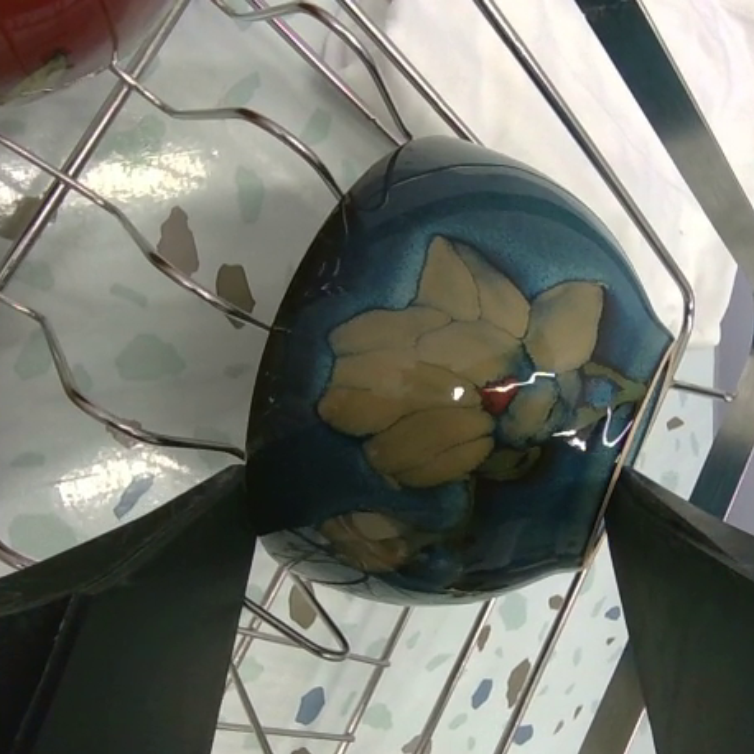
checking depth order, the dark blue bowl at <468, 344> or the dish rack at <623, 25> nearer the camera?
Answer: the dark blue bowl
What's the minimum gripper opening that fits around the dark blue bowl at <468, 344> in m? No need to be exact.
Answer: 0.07 m
